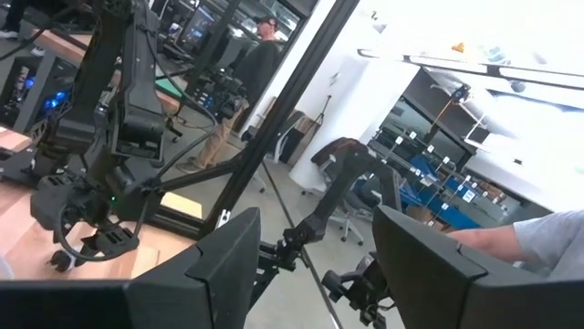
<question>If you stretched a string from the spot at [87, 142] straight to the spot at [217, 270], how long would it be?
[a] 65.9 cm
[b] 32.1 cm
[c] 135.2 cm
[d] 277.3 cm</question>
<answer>[a]</answer>
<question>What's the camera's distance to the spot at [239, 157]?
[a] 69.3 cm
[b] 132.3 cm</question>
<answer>[a]</answer>
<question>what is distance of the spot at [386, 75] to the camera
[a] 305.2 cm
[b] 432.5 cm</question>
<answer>[b]</answer>
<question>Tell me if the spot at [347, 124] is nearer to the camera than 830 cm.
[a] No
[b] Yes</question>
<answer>[b]</answer>
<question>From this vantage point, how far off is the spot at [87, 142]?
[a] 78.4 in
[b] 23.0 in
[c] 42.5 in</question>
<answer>[b]</answer>
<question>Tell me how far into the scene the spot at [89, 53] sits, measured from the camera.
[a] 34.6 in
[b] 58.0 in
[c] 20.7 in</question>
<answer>[c]</answer>
